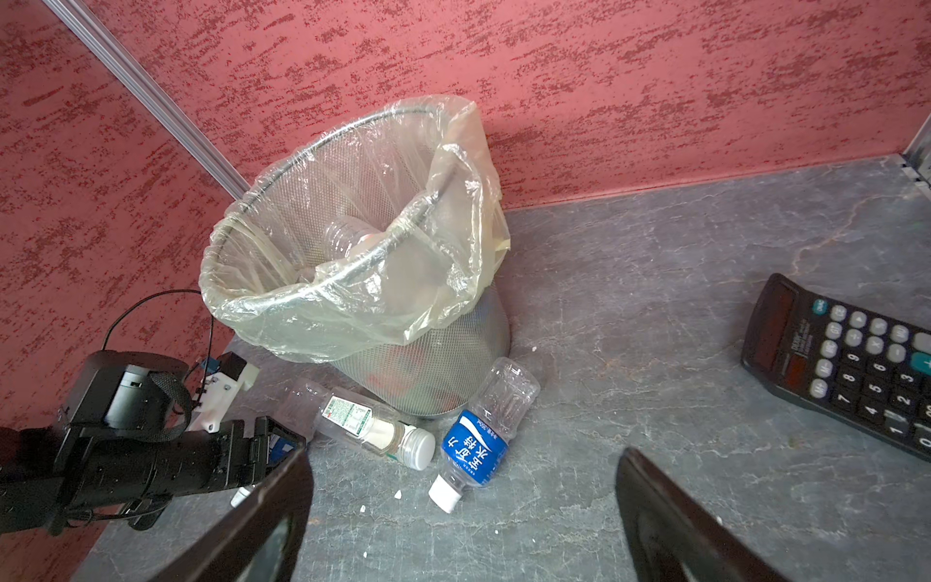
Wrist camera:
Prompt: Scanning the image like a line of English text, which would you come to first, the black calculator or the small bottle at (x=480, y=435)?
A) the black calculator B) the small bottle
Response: B

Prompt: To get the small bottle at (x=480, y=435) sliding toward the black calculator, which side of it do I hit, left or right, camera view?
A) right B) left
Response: B

